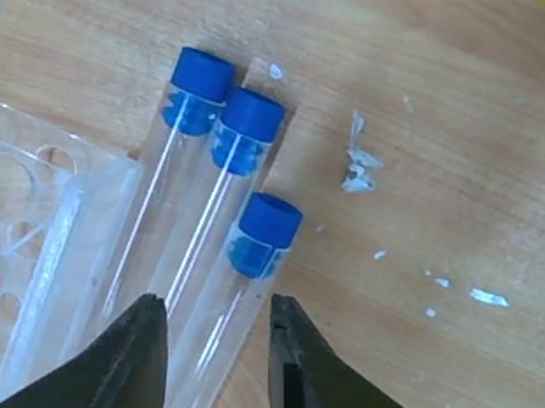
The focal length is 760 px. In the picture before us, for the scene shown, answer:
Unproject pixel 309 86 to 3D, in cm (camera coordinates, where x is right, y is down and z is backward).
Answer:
(0.8, -2.6, -16.9)

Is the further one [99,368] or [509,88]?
[509,88]

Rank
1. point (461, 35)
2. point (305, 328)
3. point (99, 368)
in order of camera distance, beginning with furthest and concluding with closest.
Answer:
point (461, 35), point (305, 328), point (99, 368)

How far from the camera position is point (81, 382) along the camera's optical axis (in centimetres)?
9.6

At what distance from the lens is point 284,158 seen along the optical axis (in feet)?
0.567

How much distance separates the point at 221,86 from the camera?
162 mm

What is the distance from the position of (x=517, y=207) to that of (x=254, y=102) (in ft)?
0.205

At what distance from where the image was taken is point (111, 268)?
177 mm

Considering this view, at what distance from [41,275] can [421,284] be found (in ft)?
0.294

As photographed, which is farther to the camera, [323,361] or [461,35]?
[461,35]

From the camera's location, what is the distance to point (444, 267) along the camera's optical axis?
173mm

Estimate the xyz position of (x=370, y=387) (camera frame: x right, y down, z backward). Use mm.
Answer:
(12, 23, -96)

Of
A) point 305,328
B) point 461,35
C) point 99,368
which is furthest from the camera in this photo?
point 461,35

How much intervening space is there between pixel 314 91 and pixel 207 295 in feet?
0.176

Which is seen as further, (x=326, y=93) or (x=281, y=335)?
(x=326, y=93)

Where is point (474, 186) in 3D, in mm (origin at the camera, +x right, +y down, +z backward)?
(44, -4, -169)

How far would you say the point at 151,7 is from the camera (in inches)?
6.68

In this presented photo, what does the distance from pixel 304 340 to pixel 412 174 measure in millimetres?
66

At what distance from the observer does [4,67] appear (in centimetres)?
17.6

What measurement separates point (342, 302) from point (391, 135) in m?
0.040

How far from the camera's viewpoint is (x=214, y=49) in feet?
0.557

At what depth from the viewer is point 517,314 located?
0.173 metres
